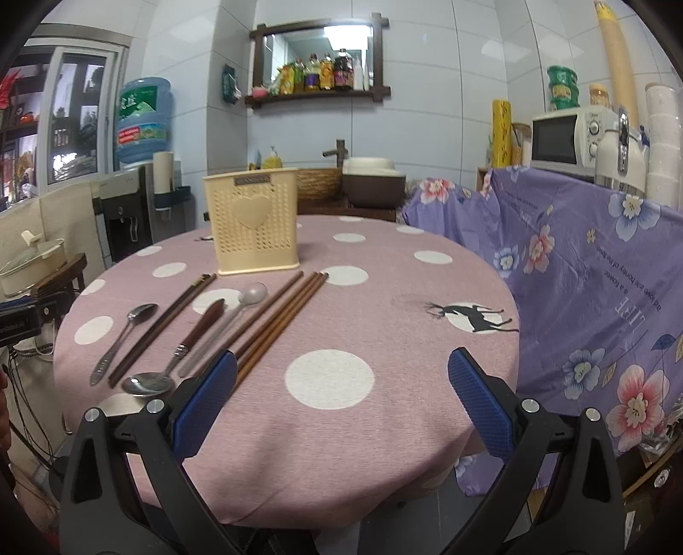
What is the depth value of the surface at 275,276 (inches)?
=> approximately 15.0 inches
Note to self: check how much farther the surface at 213,124 is from the camera than the surface at 347,319. I need it in inches.
=> approximately 26.0 inches
Under 40 inches from the camera, the surface at 298,130?
=> no
How far does the surface at 328,390 lie from the point of view of this shot (inches)?
=> approximately 7.3 inches
Say how far the surface at 533,225 is from the surface at 275,276. I need it in inches.
=> approximately 32.5 inches
